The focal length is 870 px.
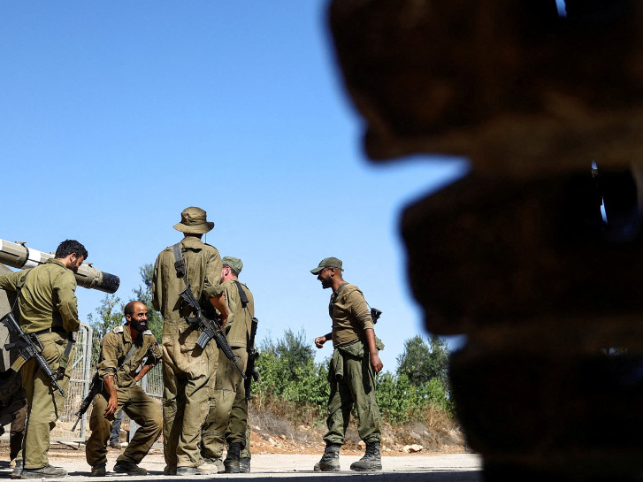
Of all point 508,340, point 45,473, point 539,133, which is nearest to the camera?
point 539,133

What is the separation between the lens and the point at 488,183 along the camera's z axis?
1.14 metres

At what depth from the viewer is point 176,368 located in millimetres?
7346

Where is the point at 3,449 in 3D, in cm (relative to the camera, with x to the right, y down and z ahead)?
(-490, 322, 1415)

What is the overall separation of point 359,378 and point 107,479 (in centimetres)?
255

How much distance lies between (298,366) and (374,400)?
1926cm

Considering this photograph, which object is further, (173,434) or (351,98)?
(173,434)

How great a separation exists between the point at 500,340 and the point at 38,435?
6.50m

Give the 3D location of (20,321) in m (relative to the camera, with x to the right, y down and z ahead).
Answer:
(-2.49, 0.66, 7.55)

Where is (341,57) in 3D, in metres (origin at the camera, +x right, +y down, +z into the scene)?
(0.03, -0.23, 1.07)

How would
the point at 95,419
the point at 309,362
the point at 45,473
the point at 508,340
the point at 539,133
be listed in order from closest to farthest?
1. the point at 539,133
2. the point at 508,340
3. the point at 45,473
4. the point at 95,419
5. the point at 309,362

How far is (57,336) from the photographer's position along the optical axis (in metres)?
7.40

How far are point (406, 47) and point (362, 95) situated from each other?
0.27 feet

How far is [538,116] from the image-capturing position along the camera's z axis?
2.98 feet

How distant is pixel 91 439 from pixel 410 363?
3296 cm

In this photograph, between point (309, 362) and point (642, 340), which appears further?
point (309, 362)

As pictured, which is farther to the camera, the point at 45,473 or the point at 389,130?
the point at 45,473

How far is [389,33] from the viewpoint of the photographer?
1.02 m

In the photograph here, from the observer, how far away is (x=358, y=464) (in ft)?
24.6

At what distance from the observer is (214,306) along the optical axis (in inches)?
295

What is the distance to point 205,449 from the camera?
25.1 ft

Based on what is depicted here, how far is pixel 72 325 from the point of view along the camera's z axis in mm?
7527

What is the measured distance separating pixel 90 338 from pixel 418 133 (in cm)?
1324
